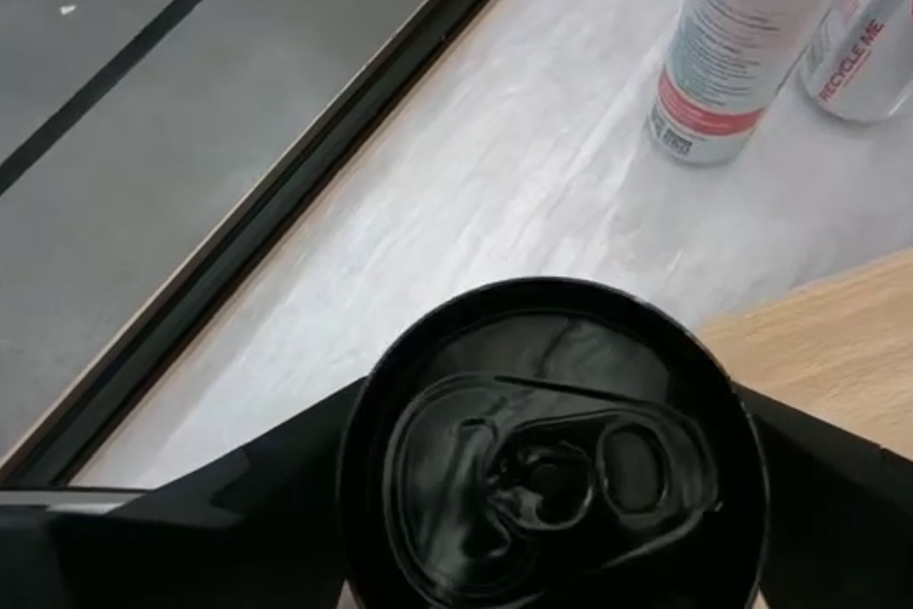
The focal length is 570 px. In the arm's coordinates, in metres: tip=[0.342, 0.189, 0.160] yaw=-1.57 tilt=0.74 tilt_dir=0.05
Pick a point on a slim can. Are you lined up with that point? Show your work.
Slim can: pixel (552, 444)
Going straight down, the gripper lands at: (537, 399)
Gap right in the image ≈ 0.000 m
Gap up in the image ≈ -0.014 m
Image right, in the arm's axes = (cos(yaw), sin(yaw)) = (cos(-1.57), sin(-1.57)) = (0.001, -1.000)
Image up, in the arm's axes = (-sin(yaw), cos(yaw)) = (1.000, 0.001)
Move = gap right × image right + gap up × image up = 0.000 × (0.001, -1.000) + (-0.014) × (1.000, 0.001) = (-0.014, 0.000) m
Target = tip + move = (0.342, 0.189) + (-0.014, 0.000) = (0.328, 0.189) m
Distance to move = √((-0.014)² + 0.000²) = 0.014 m
Lined up (within 0.02 m)? 0.014 < 0.02, so yes
